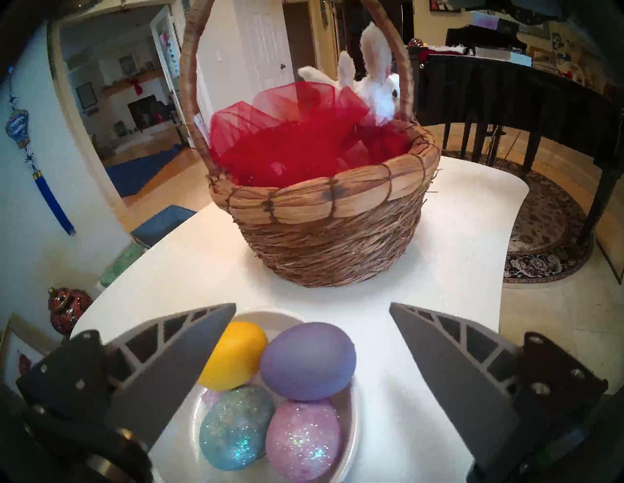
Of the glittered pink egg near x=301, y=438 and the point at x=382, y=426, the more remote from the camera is the point at x=382, y=426.
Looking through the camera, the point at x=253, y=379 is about 15.1 centimetres away.
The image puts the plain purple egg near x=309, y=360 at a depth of 11.4 centimetres.
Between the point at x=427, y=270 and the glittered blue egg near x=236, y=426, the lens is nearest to the glittered blue egg near x=236, y=426.
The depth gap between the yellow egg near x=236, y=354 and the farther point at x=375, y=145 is 12.1 centimetres.
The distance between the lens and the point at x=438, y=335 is 7.5 centimetres.
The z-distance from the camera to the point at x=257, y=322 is 17.9 centimetres.
